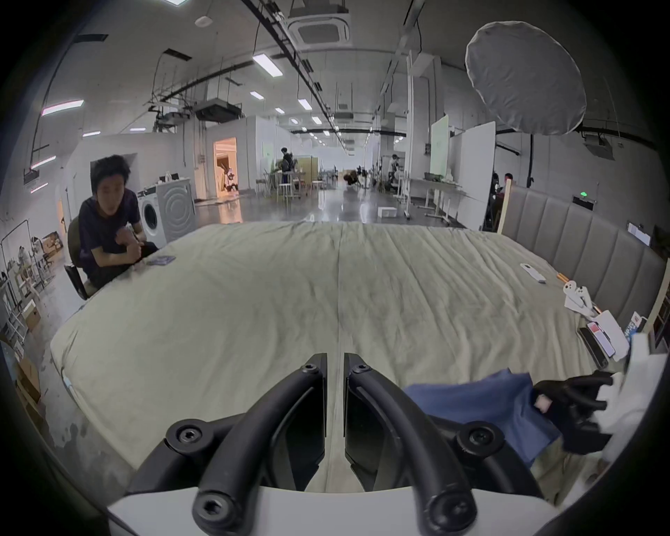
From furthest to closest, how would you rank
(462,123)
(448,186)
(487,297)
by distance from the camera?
(462,123)
(448,186)
(487,297)

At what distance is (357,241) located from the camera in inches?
30.86

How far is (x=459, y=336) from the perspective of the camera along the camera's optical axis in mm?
330

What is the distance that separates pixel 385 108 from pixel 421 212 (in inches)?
201.43

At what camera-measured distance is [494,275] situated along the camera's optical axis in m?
0.543

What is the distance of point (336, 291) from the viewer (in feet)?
1.530

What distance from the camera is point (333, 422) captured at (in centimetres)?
20.2

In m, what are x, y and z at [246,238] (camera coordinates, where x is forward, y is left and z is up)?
(0.819, 0.393, 0.133)

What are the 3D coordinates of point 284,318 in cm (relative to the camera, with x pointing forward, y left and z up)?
(38.1, 10.0, -9.8)

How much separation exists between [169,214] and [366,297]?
8.417ft

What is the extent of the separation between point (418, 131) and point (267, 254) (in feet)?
20.422

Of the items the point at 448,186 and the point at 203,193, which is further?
the point at 203,193

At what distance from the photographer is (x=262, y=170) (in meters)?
6.299

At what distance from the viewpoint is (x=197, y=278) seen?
50.6cm

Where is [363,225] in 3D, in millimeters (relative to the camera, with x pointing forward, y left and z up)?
(1006, -144, 224)

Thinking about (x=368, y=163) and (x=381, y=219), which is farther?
(x=368, y=163)

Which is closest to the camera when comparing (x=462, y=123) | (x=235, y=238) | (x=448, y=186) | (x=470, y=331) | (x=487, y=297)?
(x=470, y=331)

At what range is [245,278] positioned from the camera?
20.34 inches

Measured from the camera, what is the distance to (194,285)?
18.59 inches

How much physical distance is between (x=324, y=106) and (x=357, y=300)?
838.9 centimetres

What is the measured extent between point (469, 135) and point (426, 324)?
12.389ft

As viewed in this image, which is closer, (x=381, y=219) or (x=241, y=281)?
(x=241, y=281)

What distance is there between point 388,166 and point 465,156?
164.82 inches
